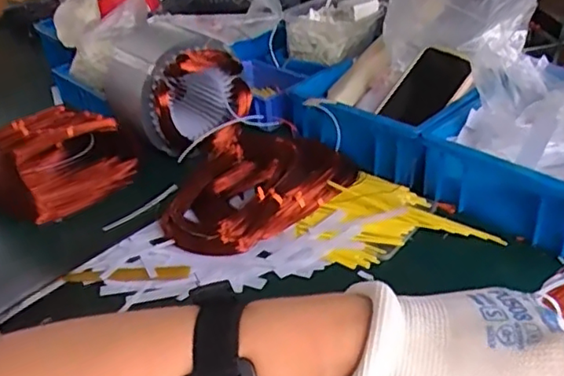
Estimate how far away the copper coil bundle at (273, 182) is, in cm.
69.5
